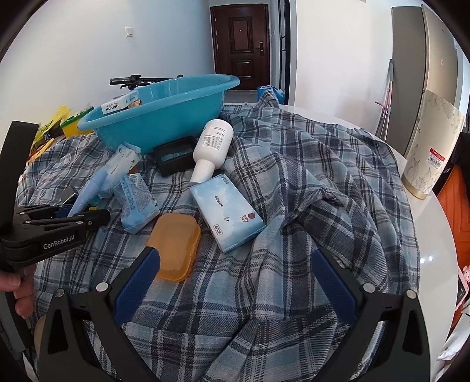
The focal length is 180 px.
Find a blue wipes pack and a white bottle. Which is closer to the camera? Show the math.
Blue wipes pack: at (234, 222), depth ≈ 14.5 cm
White bottle: at (211, 150), depth ≈ 20.0 cm
Depths: 14.5 < 20.0
Closer: blue wipes pack
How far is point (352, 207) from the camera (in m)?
0.139
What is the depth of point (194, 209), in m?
0.185
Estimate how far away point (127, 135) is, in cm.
22.5
